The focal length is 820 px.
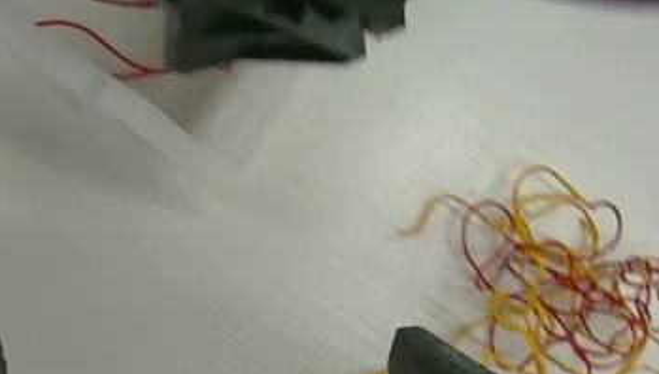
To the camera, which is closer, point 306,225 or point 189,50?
point 189,50

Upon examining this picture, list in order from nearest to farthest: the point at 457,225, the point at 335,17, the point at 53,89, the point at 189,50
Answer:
the point at 335,17 < the point at 189,50 < the point at 53,89 < the point at 457,225

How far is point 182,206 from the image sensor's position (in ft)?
1.09

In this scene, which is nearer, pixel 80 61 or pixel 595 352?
pixel 80 61

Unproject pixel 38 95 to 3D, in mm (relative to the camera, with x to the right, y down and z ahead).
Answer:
(-119, -38, 324)

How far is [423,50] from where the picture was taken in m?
0.36

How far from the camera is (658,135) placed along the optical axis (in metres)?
0.38

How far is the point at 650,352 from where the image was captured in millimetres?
368

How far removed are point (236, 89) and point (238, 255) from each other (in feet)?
0.24

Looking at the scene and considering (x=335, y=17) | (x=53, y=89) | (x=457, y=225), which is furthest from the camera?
(x=457, y=225)

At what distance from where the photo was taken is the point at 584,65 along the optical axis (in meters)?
0.37

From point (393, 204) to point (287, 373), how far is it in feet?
0.27

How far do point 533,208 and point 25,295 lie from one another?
0.709 ft

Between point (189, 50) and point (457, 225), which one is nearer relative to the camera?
point (189, 50)

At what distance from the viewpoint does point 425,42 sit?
0.36m

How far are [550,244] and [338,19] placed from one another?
16.7 cm

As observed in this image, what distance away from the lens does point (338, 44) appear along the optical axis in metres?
0.25

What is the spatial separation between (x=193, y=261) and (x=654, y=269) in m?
0.20

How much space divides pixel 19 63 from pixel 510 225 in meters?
0.22

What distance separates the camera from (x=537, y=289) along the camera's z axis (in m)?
0.36

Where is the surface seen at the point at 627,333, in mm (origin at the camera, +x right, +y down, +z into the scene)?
(125, 63, 366)

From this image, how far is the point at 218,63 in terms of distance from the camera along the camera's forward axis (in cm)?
28.6

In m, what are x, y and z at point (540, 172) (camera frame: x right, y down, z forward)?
(0.088, -0.005, 0.365)
